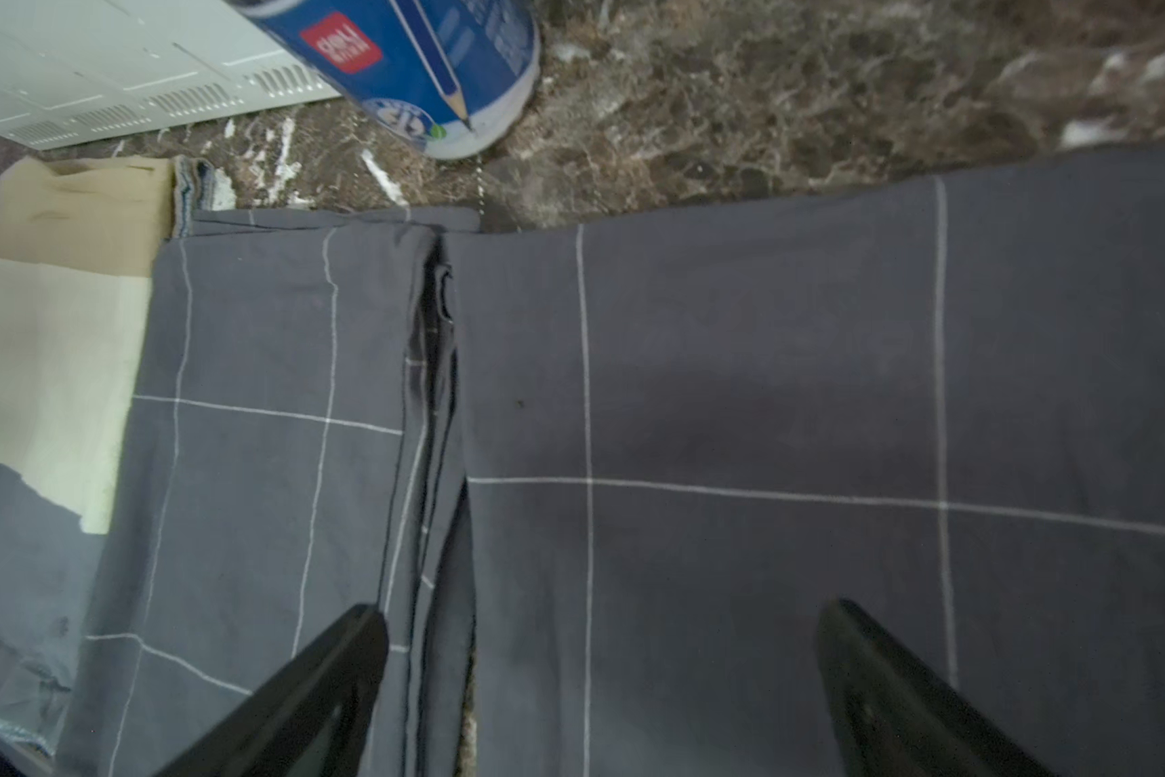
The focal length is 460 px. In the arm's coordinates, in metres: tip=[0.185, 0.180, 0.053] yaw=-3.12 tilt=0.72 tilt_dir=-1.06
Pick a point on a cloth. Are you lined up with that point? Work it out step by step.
Cloth: at (905, 396)
Where the gripper would land if lowered straight down: (647, 585)
Gap right in the image ≈ 0.068 m
Gap up in the image ≈ 0.049 m
Image right, in the arm's axes = (cos(yaw), sin(yaw)) = (cos(-3.12), sin(-3.12)) = (-1.000, -0.022)
Image up, in the arm's axes = (-sin(yaw), cos(yaw)) = (0.022, -1.000)
Move = gap right × image right + gap up × image up = 0.068 × (-1.000, -0.022) + 0.049 × (0.022, -1.000) = (-0.067, -0.050) m
New position = tip + move = (0.185, 0.180) + (-0.067, -0.050) = (0.118, 0.130) m
Distance to move = √((-0.067)² + (-0.050)²) = 0.084 m
Lined up (within 0.02 m)? 0.084 ≥ 0.02, so no
